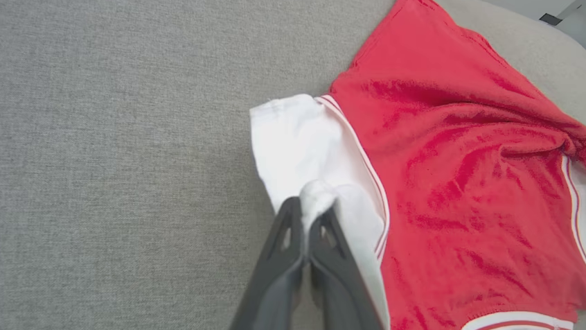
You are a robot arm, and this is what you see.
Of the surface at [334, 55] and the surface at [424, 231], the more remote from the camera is the surface at [334, 55].
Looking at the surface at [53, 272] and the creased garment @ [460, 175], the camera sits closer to the surface at [53, 272].
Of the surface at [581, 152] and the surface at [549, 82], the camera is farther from the surface at [549, 82].
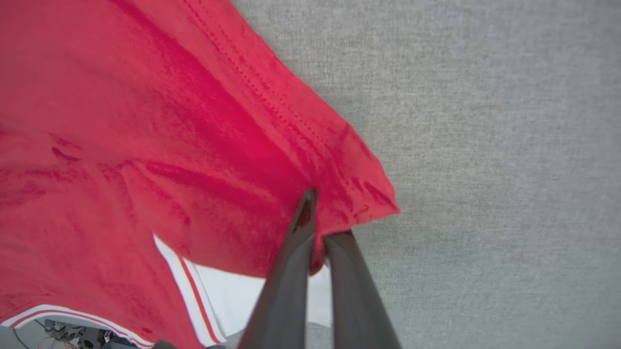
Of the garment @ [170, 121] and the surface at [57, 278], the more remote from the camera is the surface at [57, 278].
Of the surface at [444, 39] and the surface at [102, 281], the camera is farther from the surface at [102, 281].
